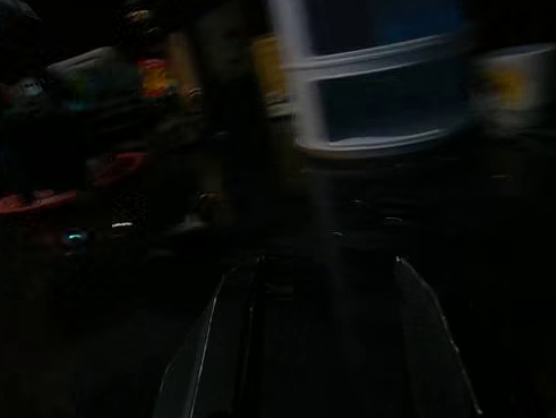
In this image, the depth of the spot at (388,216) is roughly 36 cm.
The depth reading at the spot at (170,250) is 39 cm.
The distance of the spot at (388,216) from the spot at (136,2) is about 58 cm.
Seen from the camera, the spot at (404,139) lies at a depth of 51 cm.
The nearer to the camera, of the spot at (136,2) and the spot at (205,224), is the spot at (205,224).
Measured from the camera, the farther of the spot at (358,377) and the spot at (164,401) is the spot at (358,377).
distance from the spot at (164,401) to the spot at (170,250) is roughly 33 cm
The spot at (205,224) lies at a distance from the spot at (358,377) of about 24 cm.
